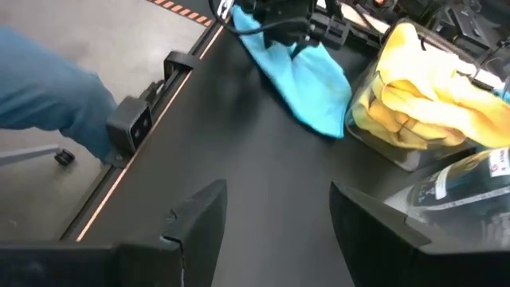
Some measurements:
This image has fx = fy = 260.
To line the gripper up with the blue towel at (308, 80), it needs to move 7.9 cm to the right.
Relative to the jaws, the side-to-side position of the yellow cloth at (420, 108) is 21.2 cm to the right.
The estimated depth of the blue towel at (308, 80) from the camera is 44.8 cm.
